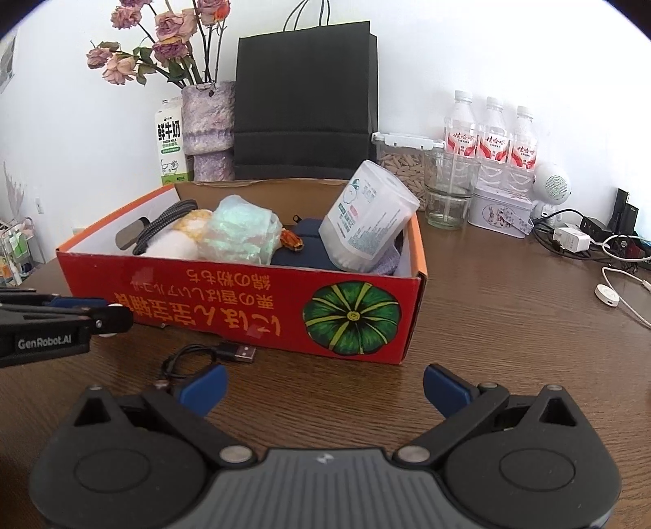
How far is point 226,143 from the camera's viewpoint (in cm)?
51.5

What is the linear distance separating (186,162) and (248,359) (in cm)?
56.7

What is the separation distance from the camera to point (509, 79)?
38.5 centimetres

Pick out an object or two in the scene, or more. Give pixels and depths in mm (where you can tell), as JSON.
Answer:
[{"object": "glass", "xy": [448, 191]}, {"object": "black USB cable", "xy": [212, 352]}, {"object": "black paper bag", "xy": [305, 106], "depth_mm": 437}, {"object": "tin", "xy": [501, 210], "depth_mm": 412}, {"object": "milk carton", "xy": [171, 151], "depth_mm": 555}]

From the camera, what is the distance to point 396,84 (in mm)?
464

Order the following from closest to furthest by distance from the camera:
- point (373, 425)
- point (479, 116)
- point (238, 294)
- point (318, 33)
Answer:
point (373, 425) → point (238, 294) → point (318, 33) → point (479, 116)

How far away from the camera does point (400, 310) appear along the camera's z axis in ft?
0.571

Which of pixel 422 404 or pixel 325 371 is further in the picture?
pixel 325 371

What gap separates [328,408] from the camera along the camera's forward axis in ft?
0.569

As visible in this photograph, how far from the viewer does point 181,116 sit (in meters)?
0.516

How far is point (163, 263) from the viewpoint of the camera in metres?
0.181

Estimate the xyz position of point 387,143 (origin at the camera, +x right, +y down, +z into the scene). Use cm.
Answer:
(9.6, -23.6, 42.8)

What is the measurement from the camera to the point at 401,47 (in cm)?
41.8

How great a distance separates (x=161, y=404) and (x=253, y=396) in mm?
112

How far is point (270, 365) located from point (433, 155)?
0.398 m

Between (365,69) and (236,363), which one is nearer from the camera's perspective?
(236,363)

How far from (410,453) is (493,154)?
549 millimetres

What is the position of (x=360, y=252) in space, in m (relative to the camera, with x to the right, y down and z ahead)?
(0.028, -0.034, 0.248)
